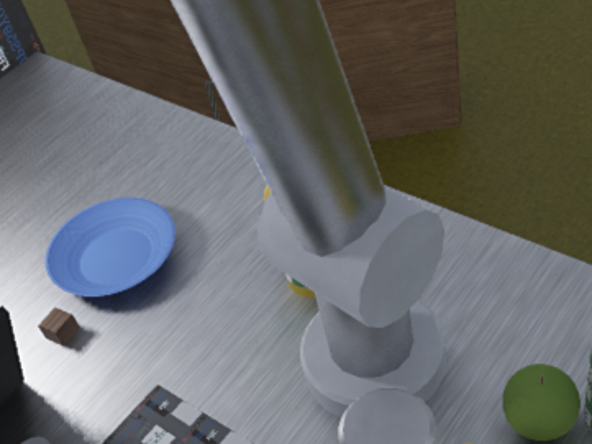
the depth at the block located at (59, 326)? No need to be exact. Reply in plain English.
Seen from the camera, the block located at (59, 326) lies at a depth of 916 mm.

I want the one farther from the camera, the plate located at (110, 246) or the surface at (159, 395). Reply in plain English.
When the plate located at (110, 246) and the surface at (159, 395) are compared by camera distance, the farther is the plate located at (110, 246).

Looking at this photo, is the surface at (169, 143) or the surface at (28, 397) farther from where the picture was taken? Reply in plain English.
Of the surface at (169, 143) and the surface at (28, 397), the more remote from the camera is the surface at (169, 143).

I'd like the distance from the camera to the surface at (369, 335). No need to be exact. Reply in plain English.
The surface at (369, 335) is at a depth of 746 mm.

